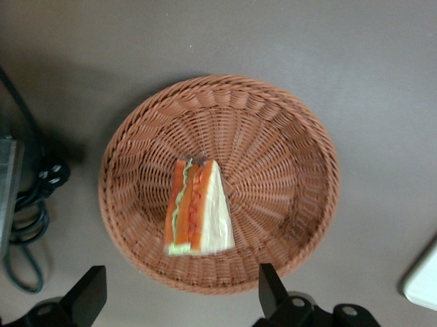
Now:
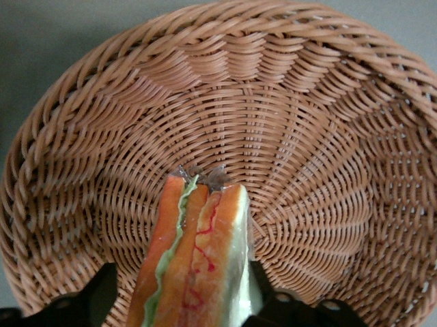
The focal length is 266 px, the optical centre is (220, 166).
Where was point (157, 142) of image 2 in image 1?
[169, 144]
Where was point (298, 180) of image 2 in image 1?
[247, 156]
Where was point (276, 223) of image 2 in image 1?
[239, 181]
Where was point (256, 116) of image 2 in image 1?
[218, 124]
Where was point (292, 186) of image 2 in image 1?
[244, 159]
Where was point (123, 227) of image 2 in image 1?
[156, 194]
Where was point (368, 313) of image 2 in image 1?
[302, 230]
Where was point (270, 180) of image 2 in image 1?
[231, 157]
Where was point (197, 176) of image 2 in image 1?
[191, 158]
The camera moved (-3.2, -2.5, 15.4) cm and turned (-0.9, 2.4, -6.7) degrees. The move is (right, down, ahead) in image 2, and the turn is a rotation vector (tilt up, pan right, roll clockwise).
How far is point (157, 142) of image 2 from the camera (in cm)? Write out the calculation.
In image 1: (169, 144)
Lens distortion: small
Without the rotation = (169, 144) rotated by (0.9, -2.4, 6.7) degrees = (160, 133)
Parallax in y = 133 - 142 = -9 px, too small to triangulate
Depth ~ 17.0 cm
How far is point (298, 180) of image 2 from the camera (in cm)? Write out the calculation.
In image 1: (247, 156)
Lens distortion: small
Without the rotation = (247, 156) rotated by (0.9, -2.4, 6.7) degrees = (237, 154)
Parallax in x = 237 - 298 = -61 px
Pixels from centre = 237 - 220 = 17 px
Depth = (focal length * move right - pixels from centre * move ahead) / parallax = (266 * (-3.2) - 17 * 15.4) / (-61) = (-851.2 - 261.8) / (-61) = -1113 / (-61) = 18.2 cm
